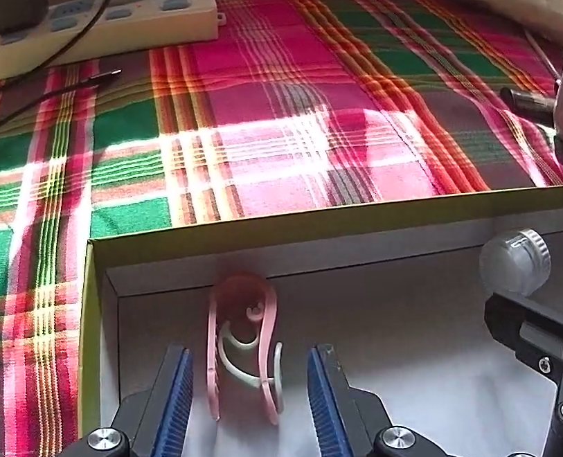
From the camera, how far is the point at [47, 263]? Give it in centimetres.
15.7 cm
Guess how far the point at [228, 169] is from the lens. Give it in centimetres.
19.6 cm
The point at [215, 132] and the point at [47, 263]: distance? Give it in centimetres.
10.5 cm
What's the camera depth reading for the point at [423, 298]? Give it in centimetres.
15.7 cm
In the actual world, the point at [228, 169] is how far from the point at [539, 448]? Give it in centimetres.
17.7 cm
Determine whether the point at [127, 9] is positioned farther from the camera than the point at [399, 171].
yes
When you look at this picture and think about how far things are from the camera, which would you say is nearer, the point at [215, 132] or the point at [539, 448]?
the point at [539, 448]
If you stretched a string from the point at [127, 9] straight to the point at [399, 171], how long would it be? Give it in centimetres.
22.3 cm
